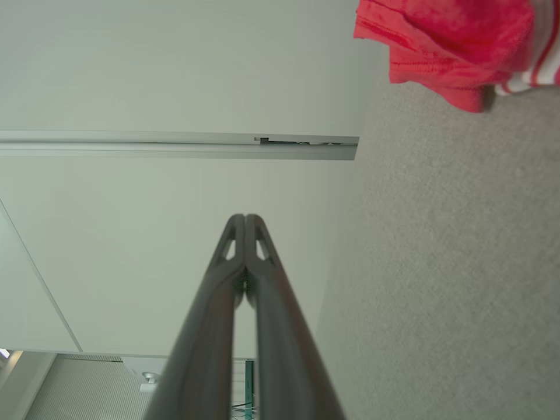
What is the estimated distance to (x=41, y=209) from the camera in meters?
0.785

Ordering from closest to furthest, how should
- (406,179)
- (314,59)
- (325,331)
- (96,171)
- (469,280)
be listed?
1. (469,280)
2. (406,179)
3. (325,331)
4. (314,59)
5. (96,171)

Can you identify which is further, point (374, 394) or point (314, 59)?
point (314, 59)

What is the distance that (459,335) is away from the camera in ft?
0.655

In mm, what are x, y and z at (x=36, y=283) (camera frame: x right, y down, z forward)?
(-899, 273, 954)

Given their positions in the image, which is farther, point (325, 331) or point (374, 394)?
point (325, 331)

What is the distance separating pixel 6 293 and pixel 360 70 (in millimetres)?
1420

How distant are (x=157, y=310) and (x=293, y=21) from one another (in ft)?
3.466

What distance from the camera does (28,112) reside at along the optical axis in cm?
63.0

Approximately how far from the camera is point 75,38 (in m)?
0.551

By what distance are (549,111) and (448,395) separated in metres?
0.189

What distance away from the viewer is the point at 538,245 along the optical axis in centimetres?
14.9

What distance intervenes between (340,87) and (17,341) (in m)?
1.686

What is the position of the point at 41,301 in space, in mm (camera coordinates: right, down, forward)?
(-930, 360, 1011)

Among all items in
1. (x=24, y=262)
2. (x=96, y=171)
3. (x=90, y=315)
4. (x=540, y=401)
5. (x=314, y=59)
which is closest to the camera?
(x=540, y=401)

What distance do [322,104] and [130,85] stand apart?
446 mm

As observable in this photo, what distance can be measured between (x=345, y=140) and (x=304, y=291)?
1.906 feet

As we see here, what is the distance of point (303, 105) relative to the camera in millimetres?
670

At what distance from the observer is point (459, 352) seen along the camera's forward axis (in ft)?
0.656

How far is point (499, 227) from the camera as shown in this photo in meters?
0.170

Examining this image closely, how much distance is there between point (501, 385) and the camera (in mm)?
169

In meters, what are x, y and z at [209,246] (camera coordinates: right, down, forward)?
(-0.228, 0.117, 0.909)
